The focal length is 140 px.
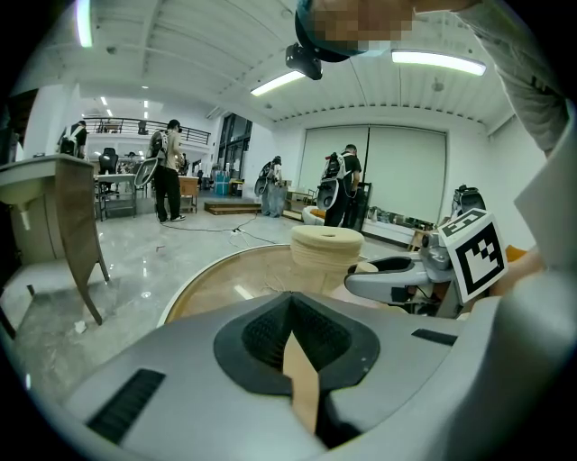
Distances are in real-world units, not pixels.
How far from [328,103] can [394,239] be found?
12.071 feet

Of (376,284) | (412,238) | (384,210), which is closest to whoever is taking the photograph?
(376,284)

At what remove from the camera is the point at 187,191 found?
260.8cm

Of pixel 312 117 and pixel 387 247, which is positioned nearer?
pixel 387 247

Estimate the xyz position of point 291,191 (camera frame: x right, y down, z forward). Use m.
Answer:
(0.052, -1.049, 3.821)

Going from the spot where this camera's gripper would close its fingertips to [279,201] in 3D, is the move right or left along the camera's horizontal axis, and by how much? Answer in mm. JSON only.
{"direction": "left", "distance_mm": 278}

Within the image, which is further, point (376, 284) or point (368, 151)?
point (368, 151)

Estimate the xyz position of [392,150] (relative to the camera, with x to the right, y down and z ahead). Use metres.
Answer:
(2.314, -1.740, 2.391)

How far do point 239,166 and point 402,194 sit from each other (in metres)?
5.499

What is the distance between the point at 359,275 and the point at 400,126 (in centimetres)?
390.7

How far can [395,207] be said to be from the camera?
2.576 m

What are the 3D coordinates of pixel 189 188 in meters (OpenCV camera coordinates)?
(-2.260, -0.888, 2.612)

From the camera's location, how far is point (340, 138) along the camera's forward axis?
3.092 m

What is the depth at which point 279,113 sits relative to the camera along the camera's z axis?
3.578 meters

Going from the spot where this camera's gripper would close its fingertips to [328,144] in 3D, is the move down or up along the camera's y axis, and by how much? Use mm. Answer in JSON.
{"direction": "up", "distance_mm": 2340}

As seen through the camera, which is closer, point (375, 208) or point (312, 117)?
point (375, 208)

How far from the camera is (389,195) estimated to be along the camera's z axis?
2615 mm

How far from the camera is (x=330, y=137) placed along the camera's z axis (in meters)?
3.246

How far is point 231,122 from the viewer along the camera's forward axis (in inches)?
182.79

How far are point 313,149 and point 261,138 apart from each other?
225.3cm

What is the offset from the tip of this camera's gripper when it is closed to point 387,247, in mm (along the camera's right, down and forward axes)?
(1807, 309, 2103)

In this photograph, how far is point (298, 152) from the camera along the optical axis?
3713 millimetres

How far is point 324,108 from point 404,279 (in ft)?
14.756

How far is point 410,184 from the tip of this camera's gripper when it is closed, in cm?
352.2

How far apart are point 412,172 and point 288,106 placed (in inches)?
148.09

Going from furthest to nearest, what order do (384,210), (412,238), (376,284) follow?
(384,210) → (412,238) → (376,284)

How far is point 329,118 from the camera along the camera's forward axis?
2.982 meters
